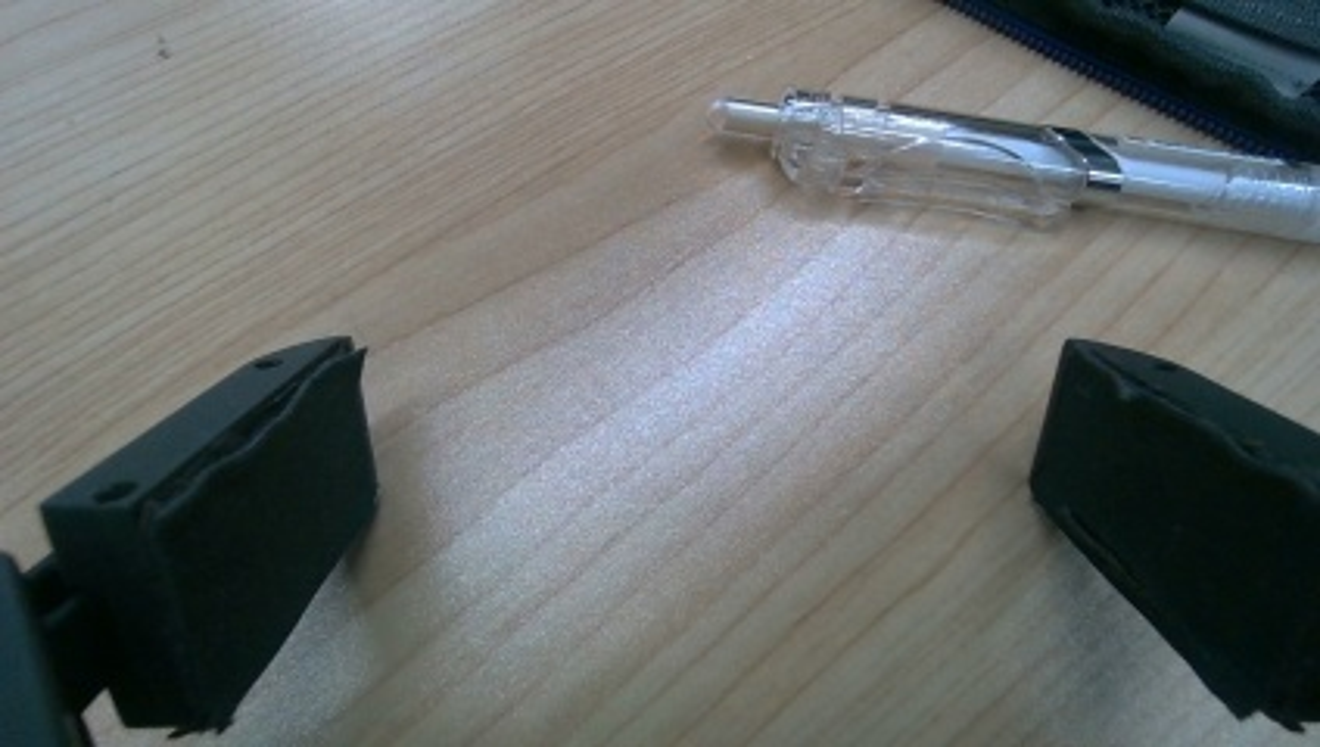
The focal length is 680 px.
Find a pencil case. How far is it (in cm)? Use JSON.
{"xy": [1212, 57], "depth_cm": 12.1}
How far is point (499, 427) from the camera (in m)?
0.100
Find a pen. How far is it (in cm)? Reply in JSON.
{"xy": [863, 147], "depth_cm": 11.2}
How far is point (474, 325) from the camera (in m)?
0.107
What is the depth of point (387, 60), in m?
0.128
